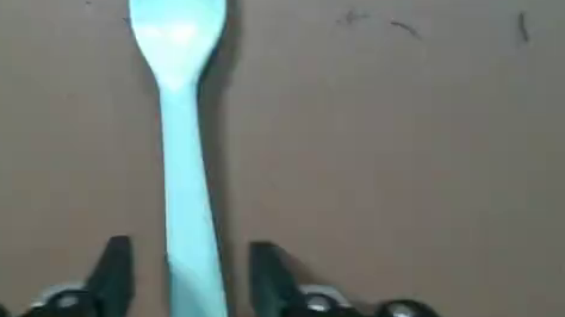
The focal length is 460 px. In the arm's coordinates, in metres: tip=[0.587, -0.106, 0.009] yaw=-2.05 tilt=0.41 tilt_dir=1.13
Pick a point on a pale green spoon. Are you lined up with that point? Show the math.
Pale green spoon: at (179, 107)
Where the gripper would land: (197, 257)
Gap right in the picture ~ -0.002 m
Gap up in the picture ~ 0.052 m
Picture right, in the arm's axes = (cos(yaw), sin(yaw)) = (cos(-2.05), sin(-2.05)) = (-0.461, -0.887)
Picture up, in the arm's axes = (-sin(yaw), cos(yaw)) = (0.887, -0.461)
Move = gap right * picture right + gap up * picture up = -0.002 * (-0.461, -0.887) + 0.052 * (0.887, -0.461) = (0.047, -0.022) m
Goal = tip + move = (0.587, -0.106) + (0.047, -0.022) = (0.634, -0.128) m
Length of the move = sqrt(0.047**2 + (-0.022)**2) = 0.052 m
Lined up (within 0.02 m)? 0.052 >= 0.02, so no
